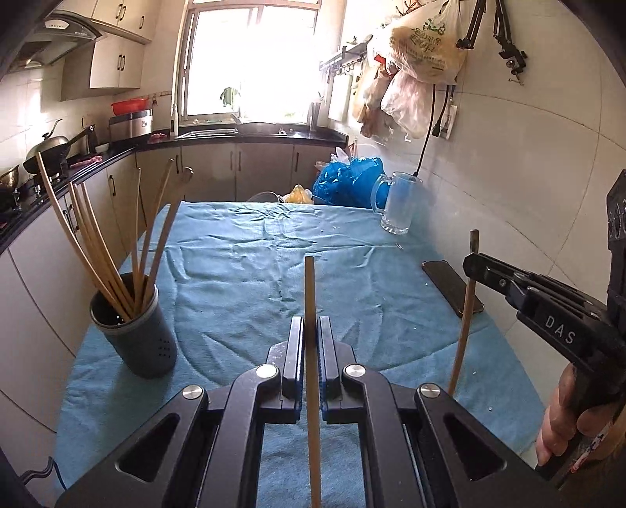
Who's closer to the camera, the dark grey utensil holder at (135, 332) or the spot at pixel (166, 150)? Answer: the dark grey utensil holder at (135, 332)
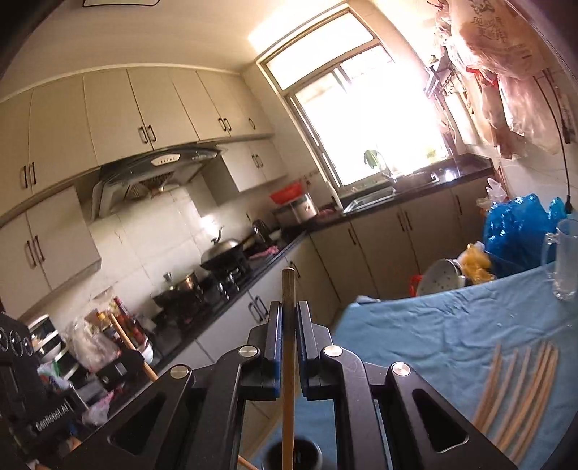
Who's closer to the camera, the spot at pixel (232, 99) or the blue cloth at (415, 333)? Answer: the blue cloth at (415, 333)
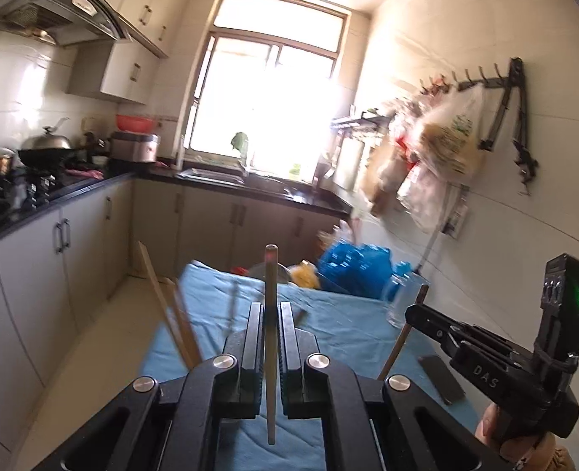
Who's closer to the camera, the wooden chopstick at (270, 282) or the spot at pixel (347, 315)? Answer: the wooden chopstick at (270, 282)
